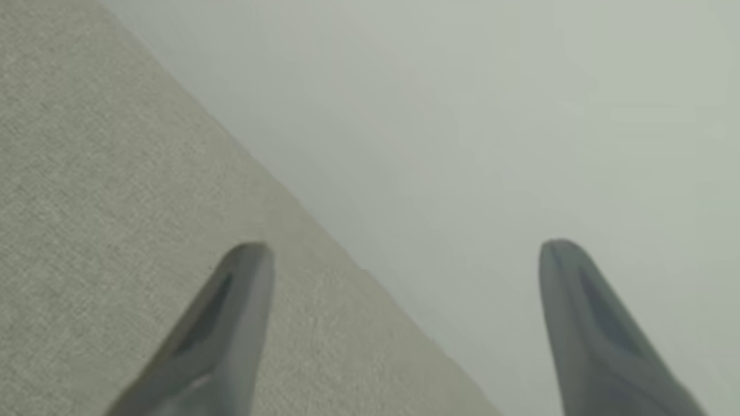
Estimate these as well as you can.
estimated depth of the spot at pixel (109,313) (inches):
11
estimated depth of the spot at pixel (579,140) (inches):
24
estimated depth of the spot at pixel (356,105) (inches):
25
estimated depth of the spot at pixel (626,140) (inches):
24
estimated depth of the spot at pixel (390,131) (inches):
25
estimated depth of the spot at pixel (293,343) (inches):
14
